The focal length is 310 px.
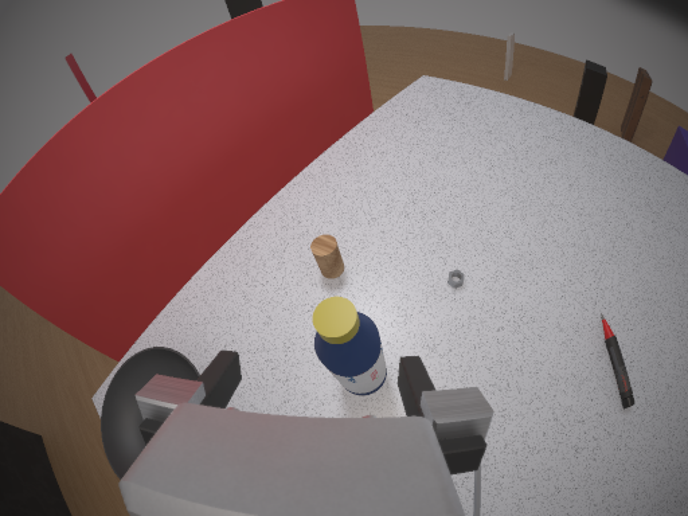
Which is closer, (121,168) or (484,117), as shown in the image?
(121,168)

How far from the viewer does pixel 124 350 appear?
0.579 metres

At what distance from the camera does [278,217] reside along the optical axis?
19.20 inches

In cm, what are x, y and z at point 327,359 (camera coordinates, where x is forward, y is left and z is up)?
(21.9, 1.3, -7.6)

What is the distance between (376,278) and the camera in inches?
15.23

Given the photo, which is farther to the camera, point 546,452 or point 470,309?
point 470,309

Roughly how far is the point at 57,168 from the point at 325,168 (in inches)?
19.37

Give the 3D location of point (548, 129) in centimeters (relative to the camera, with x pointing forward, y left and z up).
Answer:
(51.6, -44.3, 27.7)

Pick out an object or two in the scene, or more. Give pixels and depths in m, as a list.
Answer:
- marker (618, 366): 0.235 m
- bottle (347, 350): 0.208 m
- cylinder (328, 255): 0.360 m
- nut (456, 282): 0.351 m
- hex key (477, 492): 0.214 m

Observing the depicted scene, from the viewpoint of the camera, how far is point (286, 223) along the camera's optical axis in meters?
0.475

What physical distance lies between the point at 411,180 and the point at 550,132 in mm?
359

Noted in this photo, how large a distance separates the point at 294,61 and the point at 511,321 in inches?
28.15

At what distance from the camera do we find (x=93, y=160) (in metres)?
0.387

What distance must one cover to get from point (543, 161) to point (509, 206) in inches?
6.17

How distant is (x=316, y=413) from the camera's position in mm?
301

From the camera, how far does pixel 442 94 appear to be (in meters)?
0.651

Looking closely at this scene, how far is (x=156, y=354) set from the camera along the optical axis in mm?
335

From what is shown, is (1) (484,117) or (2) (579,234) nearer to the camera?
(2) (579,234)
